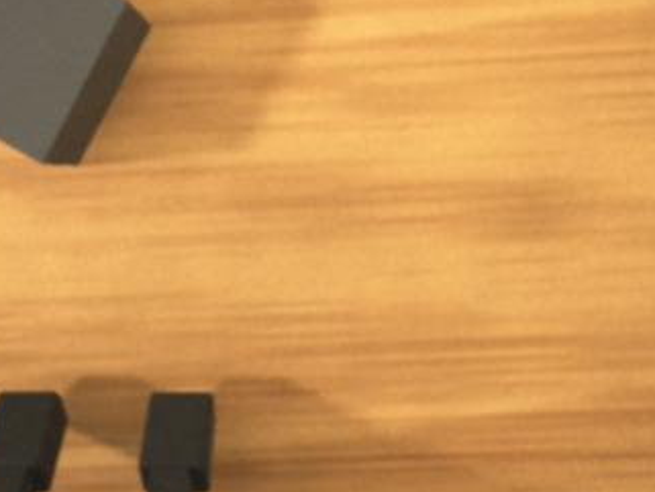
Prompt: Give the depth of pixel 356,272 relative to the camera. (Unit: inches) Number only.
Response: 5.4

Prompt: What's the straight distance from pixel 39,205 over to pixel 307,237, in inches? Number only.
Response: 1.9

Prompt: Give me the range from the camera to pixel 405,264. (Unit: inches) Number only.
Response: 5.4

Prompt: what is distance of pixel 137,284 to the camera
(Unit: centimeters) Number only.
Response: 13.6

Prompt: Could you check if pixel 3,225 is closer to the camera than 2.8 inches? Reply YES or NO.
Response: NO.

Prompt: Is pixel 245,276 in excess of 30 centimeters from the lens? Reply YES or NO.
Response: NO.

